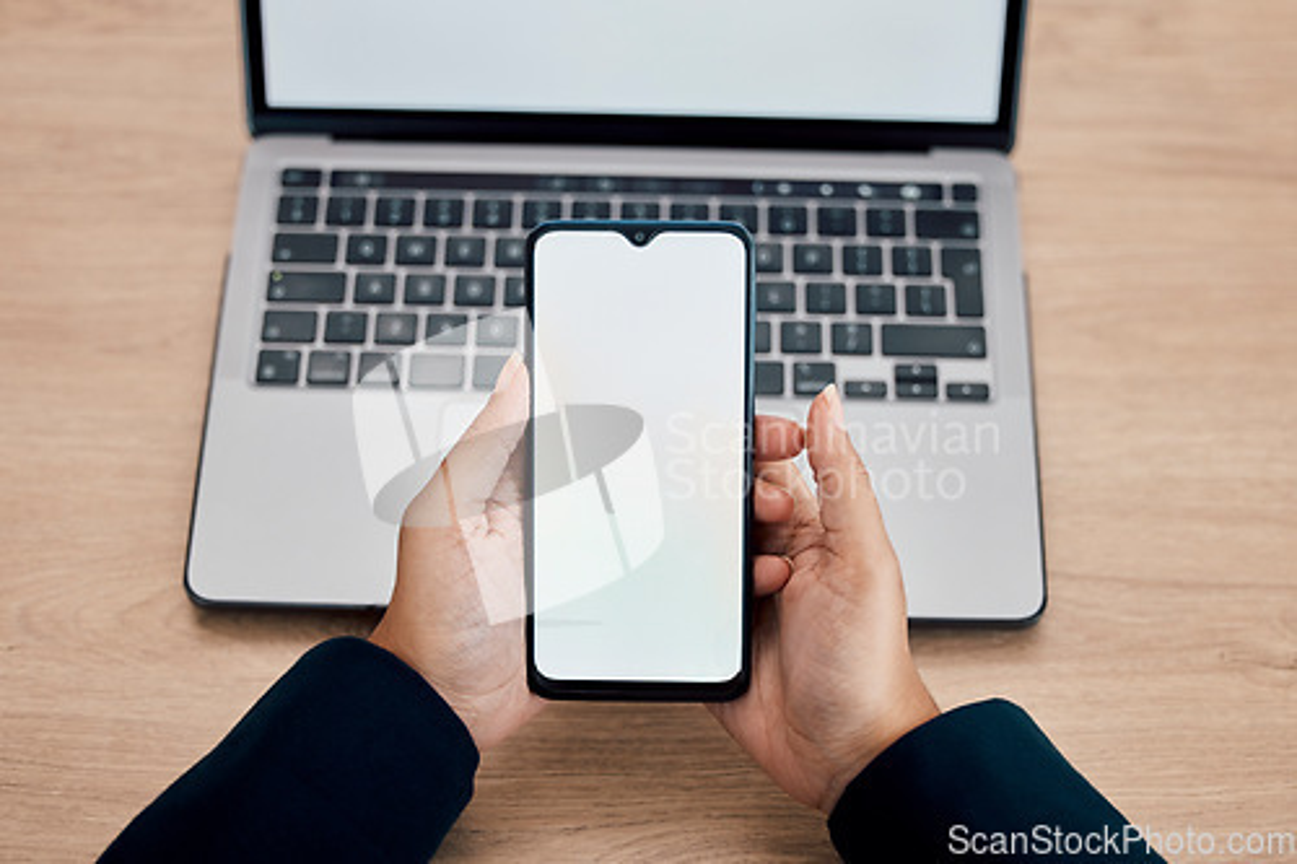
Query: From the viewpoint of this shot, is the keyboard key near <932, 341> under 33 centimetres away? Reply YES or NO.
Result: NO
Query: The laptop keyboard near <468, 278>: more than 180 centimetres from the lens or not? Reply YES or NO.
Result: NO
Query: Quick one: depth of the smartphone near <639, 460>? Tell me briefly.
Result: Measured from the camera, the smartphone near <639, 460> is 64.9 centimetres away.
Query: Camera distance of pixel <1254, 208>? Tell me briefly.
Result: The distance from the camera to pixel <1254, 208> is 75.8 centimetres.
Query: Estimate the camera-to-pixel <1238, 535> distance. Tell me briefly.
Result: The camera sees pixel <1238, 535> at a depth of 69.8 centimetres.
